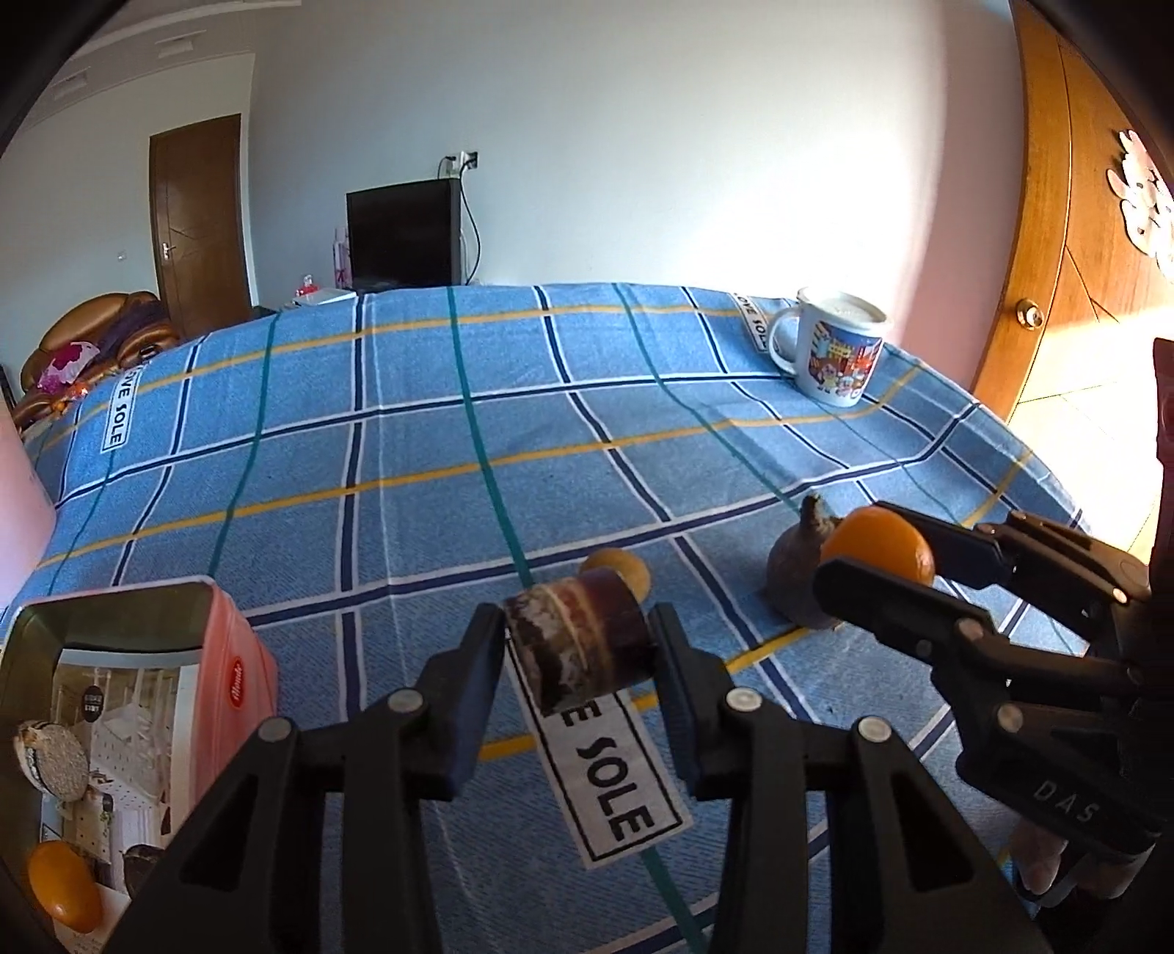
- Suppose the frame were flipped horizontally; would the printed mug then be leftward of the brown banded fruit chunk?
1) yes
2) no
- 1) yes
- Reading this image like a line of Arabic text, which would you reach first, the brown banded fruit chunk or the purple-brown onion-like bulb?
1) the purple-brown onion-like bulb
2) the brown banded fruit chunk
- 1) the purple-brown onion-like bulb
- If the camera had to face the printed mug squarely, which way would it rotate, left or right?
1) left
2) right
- 2) right
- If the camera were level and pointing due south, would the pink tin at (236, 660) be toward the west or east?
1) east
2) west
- 1) east
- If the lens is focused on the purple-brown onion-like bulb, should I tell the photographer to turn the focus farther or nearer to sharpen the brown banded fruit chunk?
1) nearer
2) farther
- 1) nearer
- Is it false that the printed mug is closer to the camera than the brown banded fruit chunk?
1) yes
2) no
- 1) yes
